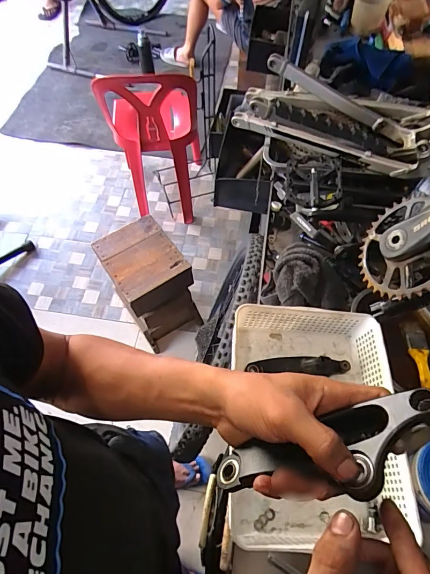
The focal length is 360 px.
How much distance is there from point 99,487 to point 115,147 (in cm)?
209.9

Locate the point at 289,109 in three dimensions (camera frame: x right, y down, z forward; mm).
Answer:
(143, -341, 686)

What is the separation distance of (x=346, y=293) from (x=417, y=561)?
536 mm

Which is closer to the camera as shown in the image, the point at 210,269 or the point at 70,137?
the point at 210,269

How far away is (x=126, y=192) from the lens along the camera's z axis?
196.6 centimetres

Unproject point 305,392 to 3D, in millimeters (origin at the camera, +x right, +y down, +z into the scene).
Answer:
(71, 83, 278)

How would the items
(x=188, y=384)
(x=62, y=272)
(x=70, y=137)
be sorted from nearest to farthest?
(x=188, y=384) < (x=62, y=272) < (x=70, y=137)

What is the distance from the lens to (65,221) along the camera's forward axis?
6.183ft

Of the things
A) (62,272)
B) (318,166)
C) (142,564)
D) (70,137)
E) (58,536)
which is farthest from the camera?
(70,137)

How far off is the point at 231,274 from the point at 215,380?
1.080 m

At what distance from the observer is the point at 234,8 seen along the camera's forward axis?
2.083 meters

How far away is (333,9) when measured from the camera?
120.3 centimetres

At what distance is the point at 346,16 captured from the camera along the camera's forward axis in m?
1.177

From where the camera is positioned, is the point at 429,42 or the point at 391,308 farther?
the point at 429,42

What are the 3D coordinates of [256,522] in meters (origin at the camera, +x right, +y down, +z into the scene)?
(0.058, 0.331, 0.499)

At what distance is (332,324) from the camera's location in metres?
0.626

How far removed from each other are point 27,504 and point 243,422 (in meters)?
0.154

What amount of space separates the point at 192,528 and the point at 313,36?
1.541 meters

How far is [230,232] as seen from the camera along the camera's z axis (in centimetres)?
183.7

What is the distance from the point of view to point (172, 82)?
49.23 inches

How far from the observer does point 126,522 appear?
38.2 centimetres

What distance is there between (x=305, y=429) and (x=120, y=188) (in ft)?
6.353

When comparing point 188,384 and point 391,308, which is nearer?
point 188,384
